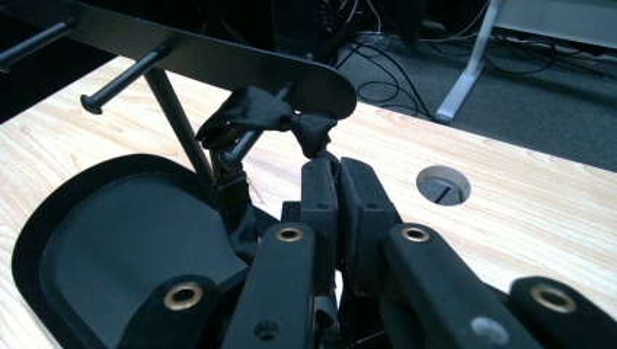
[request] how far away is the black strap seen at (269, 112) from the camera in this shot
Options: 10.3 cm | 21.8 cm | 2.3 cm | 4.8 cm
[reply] 10.3 cm
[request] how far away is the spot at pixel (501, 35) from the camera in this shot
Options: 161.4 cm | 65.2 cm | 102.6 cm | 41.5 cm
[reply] 161.4 cm
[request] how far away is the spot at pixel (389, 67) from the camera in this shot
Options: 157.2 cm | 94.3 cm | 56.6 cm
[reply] 157.2 cm
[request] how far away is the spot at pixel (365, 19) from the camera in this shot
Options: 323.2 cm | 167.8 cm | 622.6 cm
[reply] 167.8 cm
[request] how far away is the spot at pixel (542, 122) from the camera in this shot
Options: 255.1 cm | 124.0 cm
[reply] 124.0 cm
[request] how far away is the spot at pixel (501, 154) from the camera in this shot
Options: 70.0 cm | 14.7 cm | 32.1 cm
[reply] 32.1 cm
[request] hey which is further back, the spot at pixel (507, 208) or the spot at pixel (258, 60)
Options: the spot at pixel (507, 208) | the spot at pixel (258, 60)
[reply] the spot at pixel (507, 208)
